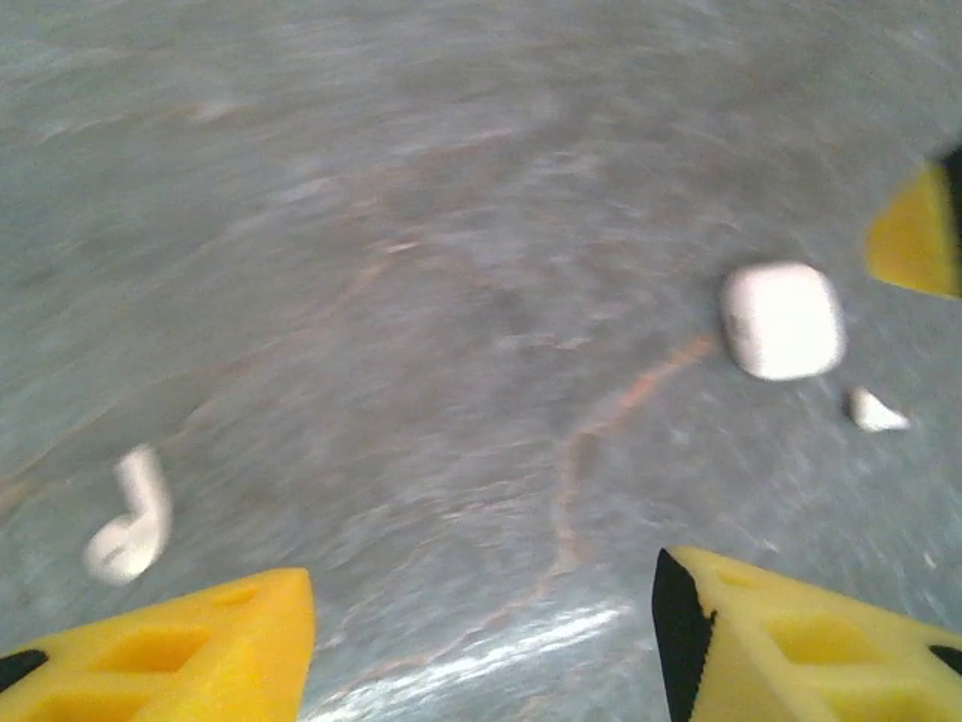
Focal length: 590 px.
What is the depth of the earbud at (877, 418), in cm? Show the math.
True size ≈ 2.3 cm
Opposite edges: (848, 398), (894, 430)
Size in the image = sqrt((894 - 848)^2 + (430 - 398)^2) = 56 px
Depth = focal length * true size / size in the image = 590 * 2.3 / 56 = 24.2 cm
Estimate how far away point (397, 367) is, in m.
0.193
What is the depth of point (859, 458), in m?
0.259
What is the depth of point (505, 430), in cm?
20.3
